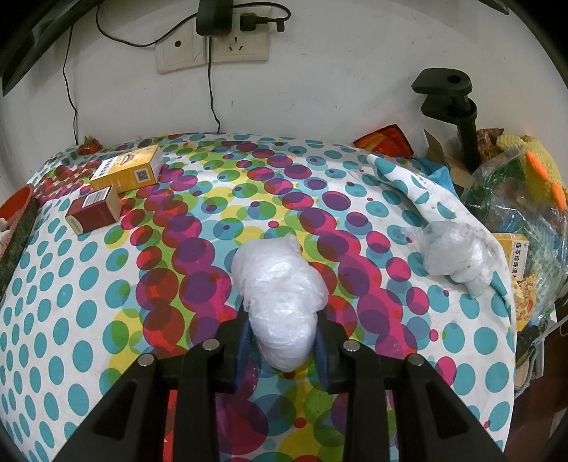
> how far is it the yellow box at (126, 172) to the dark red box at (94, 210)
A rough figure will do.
6 cm
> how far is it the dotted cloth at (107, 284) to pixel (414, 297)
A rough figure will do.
24 cm
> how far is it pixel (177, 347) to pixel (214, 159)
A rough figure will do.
22 cm
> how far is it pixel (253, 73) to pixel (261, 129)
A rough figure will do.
9 cm
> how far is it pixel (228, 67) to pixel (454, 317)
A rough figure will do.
38 cm
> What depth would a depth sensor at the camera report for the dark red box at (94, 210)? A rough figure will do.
15 cm
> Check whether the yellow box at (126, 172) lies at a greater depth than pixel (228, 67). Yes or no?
no
